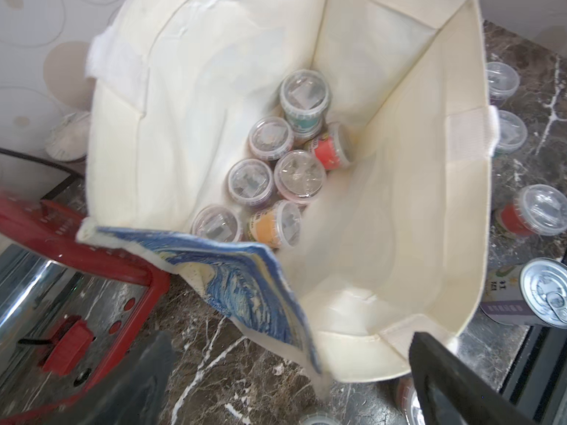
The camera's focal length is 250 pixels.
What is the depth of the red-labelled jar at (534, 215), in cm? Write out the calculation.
True span ≈ 6.7 cm
Opposite edges: (533, 185), (535, 233)
Span in the image = √((535 - 533)² + (233 - 185)²) = 48 px
Distance from the camera = focal length · true span / span in the image = 250 · 6.7 / 48 = 34.9 cm
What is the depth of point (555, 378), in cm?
32.8
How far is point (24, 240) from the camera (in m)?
0.222
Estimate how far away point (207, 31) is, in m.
0.231
